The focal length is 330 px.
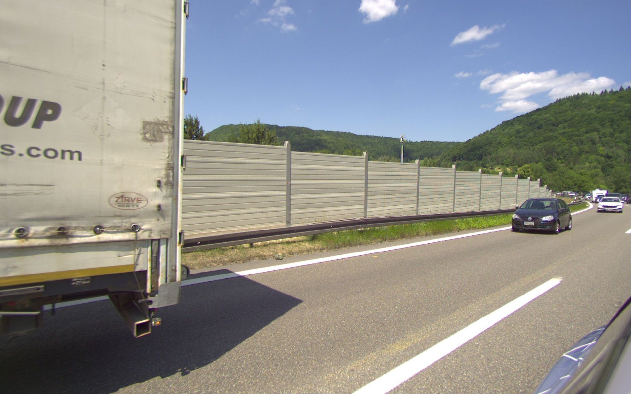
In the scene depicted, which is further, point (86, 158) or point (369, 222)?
point (369, 222)

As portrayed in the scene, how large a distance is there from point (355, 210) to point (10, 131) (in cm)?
1189

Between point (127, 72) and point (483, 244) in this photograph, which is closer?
point (127, 72)

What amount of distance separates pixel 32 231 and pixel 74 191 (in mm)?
318

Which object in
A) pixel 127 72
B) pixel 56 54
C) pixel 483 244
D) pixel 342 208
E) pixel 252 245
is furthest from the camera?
pixel 342 208

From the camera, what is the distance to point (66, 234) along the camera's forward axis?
213 centimetres

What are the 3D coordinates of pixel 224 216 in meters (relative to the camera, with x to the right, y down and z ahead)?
(-2.57, 0.67, 9.68)

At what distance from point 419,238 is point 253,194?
579cm

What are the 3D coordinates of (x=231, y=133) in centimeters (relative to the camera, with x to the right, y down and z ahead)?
(-893, -642, 3643)

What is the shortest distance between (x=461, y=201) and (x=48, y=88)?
20.5 m

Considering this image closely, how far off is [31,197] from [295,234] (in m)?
7.05

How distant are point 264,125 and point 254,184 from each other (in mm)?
28277

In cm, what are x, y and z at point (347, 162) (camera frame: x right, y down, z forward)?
(142, -116, 1281)

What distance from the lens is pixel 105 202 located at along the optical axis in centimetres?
228

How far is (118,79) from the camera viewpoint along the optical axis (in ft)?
7.65

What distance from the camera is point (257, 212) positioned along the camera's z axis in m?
10.4

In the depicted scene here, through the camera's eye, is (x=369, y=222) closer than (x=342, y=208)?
Yes

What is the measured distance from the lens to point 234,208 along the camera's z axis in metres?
9.87

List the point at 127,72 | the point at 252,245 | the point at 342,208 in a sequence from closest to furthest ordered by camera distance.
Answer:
1. the point at 127,72
2. the point at 252,245
3. the point at 342,208

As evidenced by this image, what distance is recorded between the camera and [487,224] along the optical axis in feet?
51.7

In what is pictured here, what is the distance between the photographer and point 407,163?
15404mm

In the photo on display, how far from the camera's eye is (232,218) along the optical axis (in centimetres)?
983

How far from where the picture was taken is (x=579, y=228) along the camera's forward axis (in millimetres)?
15130
